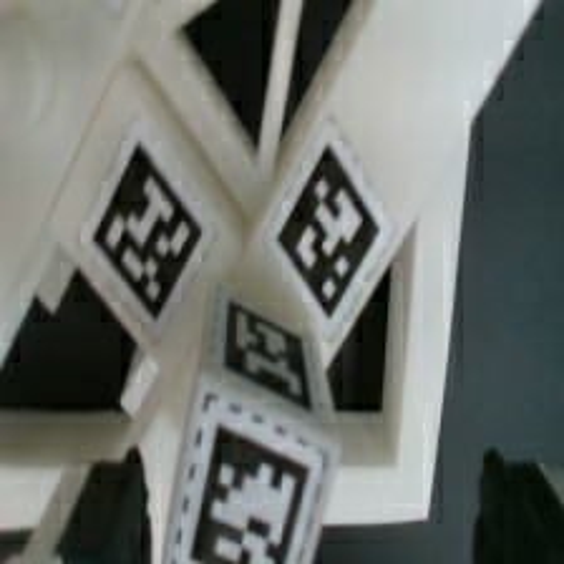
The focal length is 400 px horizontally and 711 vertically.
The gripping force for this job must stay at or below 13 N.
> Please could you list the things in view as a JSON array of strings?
["off-white parts", "black-and-white square markers", "dark grey surface", "dark shapes at the lower left and right edges"]
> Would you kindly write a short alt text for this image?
Pale structure with several black-and-white square markers, seen up close.
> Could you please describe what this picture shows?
A close-up view of off-white parts bearing square black-and-white markers, with dark gaps between them, a dark grey surface to the right and dark shapes at the lower edges.
> I'd like the distance from the camera to the spot at pixel x=18, y=147. Report lengths in centimetres. Round it.
9 cm
> Can you tell how far the point seen at x=278, y=278 is from the camera (centimetres)? Round it.
10 cm
> Which is nearest the camera out of the spot at pixel x=81, y=127 and the spot at pixel x=494, y=187?
the spot at pixel x=81, y=127
> The spot at pixel x=180, y=414 to the spot at pixel x=18, y=147, how far (centimetres)? Round it.
5 cm
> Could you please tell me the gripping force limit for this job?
13 N
